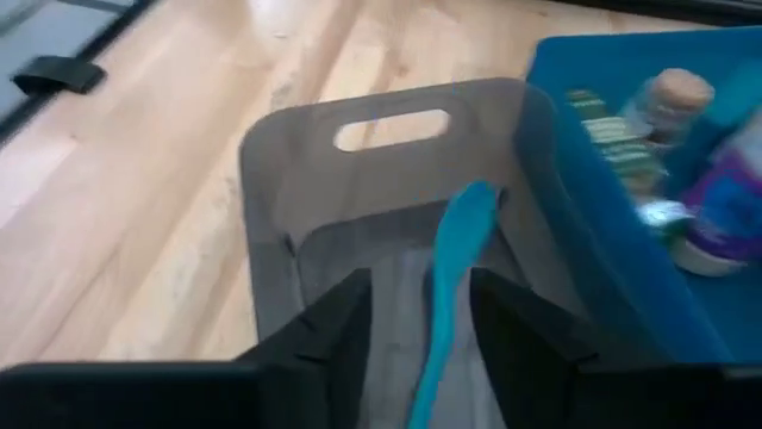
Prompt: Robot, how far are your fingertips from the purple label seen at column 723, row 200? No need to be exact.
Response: ~0.17 m.

